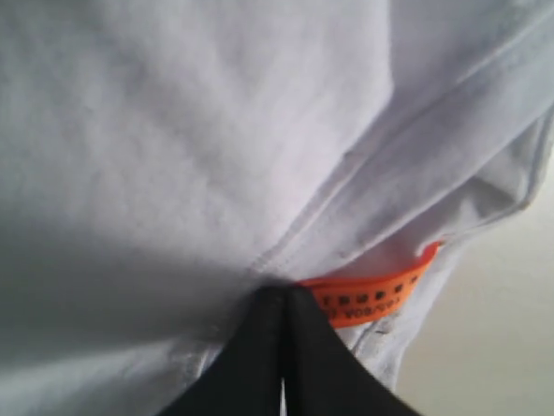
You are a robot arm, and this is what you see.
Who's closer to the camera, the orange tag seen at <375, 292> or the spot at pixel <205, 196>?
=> The spot at pixel <205, 196>.
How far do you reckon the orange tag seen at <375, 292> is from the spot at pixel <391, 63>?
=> 0.058 m.
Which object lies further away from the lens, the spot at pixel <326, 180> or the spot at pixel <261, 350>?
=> The spot at pixel <326, 180>.
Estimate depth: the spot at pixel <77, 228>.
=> 0.082 m.
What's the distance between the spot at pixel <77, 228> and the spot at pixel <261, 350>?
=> 0.040 m.
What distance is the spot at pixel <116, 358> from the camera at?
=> 0.107 m.
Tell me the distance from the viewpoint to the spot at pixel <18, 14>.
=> 0.063 m.
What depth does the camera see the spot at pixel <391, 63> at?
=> 0.099 m.
